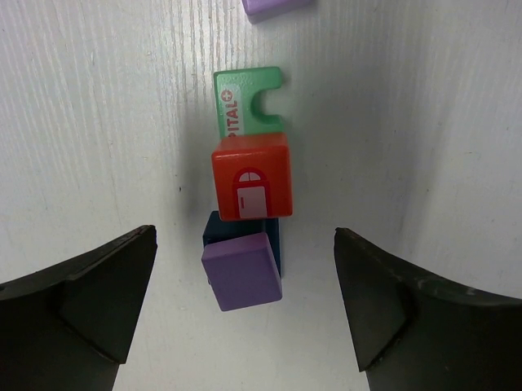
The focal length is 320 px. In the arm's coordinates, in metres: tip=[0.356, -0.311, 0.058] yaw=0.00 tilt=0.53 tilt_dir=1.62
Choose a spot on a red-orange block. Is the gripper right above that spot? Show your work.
Red-orange block: pixel (250, 164)
Where the gripper would land: (243, 234)
Offset right in the picture ≈ 0.005 m
Offset up in the picture ≈ 0.037 m
Picture right, in the arm's axes = (cos(yaw), sin(yaw)) = (cos(0.00), sin(0.00)) = (1.000, 0.000)
Picture up, in the arm's axes = (-sin(yaw), cos(yaw)) = (0.000, 1.000)
Move = offset right * picture right + offset up * picture up = 0.005 * (1.000, 0.000) + 0.037 * (0.000, 1.000) = (0.005, 0.037) m
Target = tip + move = (0.356, -0.311) + (0.005, 0.037) = (0.361, -0.274) m
Distance to move = sqrt(0.005^2 + 0.037^2) = 0.037 m
Lined up (within 0.02 m)? 0.037 >= 0.02, so no
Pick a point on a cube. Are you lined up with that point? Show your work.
Cube: pixel (218, 230)
Where the gripper would land: (243, 234)
Offset right in the picture ≈ -0.013 m
Offset up in the picture ≈ -0.001 m
Picture right, in the arm's axes = (cos(yaw), sin(yaw)) = (cos(0.00), sin(0.00)) = (1.000, 0.000)
Picture up, in the arm's axes = (-sin(yaw), cos(yaw)) = (0.000, 1.000)
Move = offset right * picture right + offset up * picture up = -0.013 * (1.000, 0.000) + (-0.001) * (0.000, 1.000) = (-0.013, -0.001) m
Target = tip + move = (0.356, -0.311) + (-0.013, -0.001) = (0.343, -0.312) m
Distance to move = sqrt((-0.013)^2 + (-0.001)^2) = 0.013 m
Lined up (within 0.02 m)? 0.013 < 0.02, so yes
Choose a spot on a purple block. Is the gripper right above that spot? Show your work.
Purple block: pixel (240, 266)
Where the gripper would land: (243, 234)
Offset right in the picture ≈ -0.001 m
Offset up in the picture ≈ -0.009 m
Picture right, in the arm's axes = (cos(yaw), sin(yaw)) = (cos(0.00), sin(0.00)) = (1.000, 0.000)
Picture up, in the arm's axes = (-sin(yaw), cos(yaw)) = (0.000, 1.000)
Move = offset right * picture right + offset up * picture up = -0.001 * (1.000, 0.000) + (-0.009) * (0.000, 1.000) = (-0.001, -0.009) m
Target = tip + move = (0.356, -0.311) + (-0.001, -0.009) = (0.355, -0.320) m
Distance to move = sqrt((-0.001)^2 + (-0.009)^2) = 0.009 m
Lined up (within 0.02 m)? 0.009 < 0.02, so yes
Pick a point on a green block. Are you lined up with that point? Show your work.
Green block: pixel (240, 87)
Where the gripper would land: (243, 234)
Offset right in the picture ≈ -0.001 m
Offset up in the picture ≈ 0.065 m
Picture right, in the arm's axes = (cos(yaw), sin(yaw)) = (cos(0.00), sin(0.00)) = (1.000, 0.000)
Picture up, in the arm's axes = (-sin(yaw), cos(yaw)) = (0.000, 1.000)
Move = offset right * picture right + offset up * picture up = -0.001 * (1.000, 0.000) + 0.065 * (0.000, 1.000) = (-0.001, 0.065) m
Target = tip + move = (0.356, -0.311) + (-0.001, 0.065) = (0.355, -0.246) m
Distance to move = sqrt((-0.001)^2 + 0.065^2) = 0.065 m
Lined up (within 0.02 m)? 0.065 >= 0.02, so no
